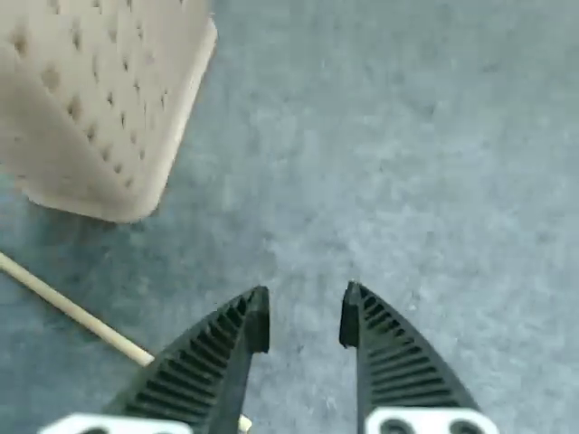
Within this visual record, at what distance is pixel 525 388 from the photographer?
0.680 ft

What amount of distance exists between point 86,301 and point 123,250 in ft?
0.096

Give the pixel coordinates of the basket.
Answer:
[100,108]

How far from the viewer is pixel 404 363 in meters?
0.091

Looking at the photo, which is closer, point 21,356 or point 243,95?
point 21,356

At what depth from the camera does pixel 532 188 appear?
0.245 meters

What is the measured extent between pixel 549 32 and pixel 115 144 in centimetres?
29.5

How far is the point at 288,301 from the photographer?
210 mm

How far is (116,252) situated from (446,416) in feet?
0.594

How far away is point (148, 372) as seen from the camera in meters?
0.089

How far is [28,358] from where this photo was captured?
0.616 ft

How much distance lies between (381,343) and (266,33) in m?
0.223

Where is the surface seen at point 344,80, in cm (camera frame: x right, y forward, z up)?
(2.7, 25.6, 8.6)

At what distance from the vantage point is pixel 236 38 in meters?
0.258

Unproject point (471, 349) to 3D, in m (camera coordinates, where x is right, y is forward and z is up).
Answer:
(0.088, 0.211, -0.068)

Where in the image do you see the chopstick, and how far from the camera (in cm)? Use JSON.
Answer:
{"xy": [72, 313], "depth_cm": 19.6}

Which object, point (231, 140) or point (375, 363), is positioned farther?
point (231, 140)

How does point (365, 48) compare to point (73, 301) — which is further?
point (365, 48)

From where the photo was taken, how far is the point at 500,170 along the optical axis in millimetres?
247
